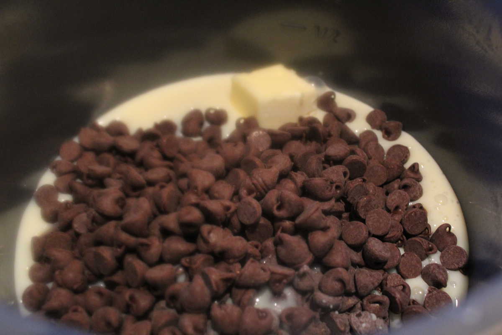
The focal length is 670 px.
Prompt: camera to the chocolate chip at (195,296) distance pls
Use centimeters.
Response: 19.3 cm

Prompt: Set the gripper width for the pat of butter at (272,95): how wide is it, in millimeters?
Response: 31 mm

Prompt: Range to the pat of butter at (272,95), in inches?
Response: 9.7 in

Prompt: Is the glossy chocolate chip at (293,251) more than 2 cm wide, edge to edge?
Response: no

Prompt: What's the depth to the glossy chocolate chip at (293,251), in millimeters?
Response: 203 mm

